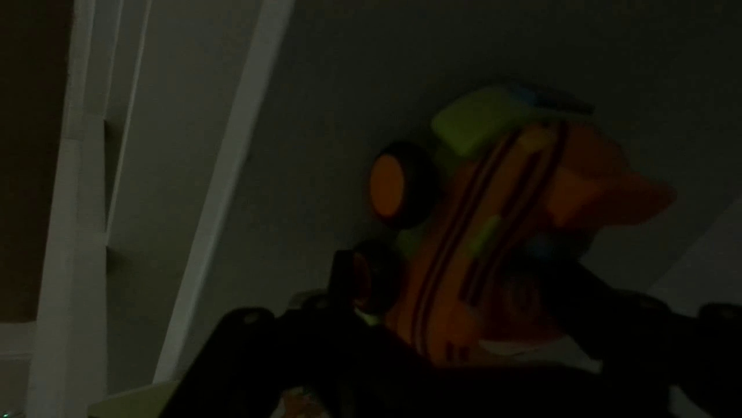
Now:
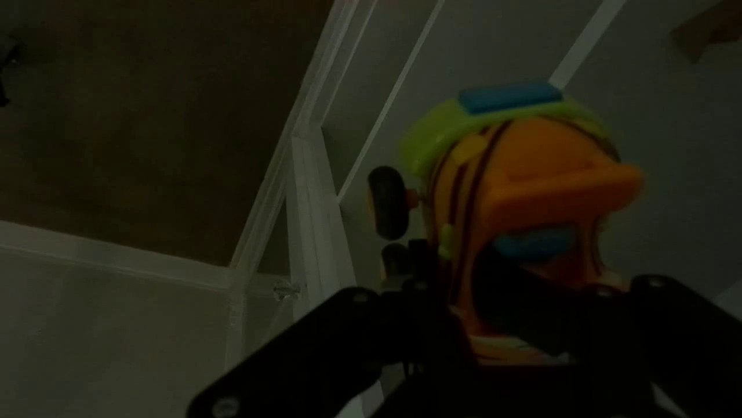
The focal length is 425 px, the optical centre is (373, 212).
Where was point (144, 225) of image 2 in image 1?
out of view
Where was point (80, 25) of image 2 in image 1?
out of view
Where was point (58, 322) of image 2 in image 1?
out of view
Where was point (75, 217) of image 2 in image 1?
out of view
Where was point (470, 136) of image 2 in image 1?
moved
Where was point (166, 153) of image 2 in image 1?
out of view
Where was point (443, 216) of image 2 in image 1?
moved
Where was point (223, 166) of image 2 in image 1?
out of view
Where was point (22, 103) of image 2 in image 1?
out of view
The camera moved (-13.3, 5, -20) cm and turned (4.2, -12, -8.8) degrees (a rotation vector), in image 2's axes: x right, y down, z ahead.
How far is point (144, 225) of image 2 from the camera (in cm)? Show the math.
Same point in image 1: out of view, so can't triangulate
Depth by eye ≈ 109.5 cm
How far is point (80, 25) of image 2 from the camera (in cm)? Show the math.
Same point in image 1: out of view, so can't triangulate
Depth by eye ≈ 80.1 cm
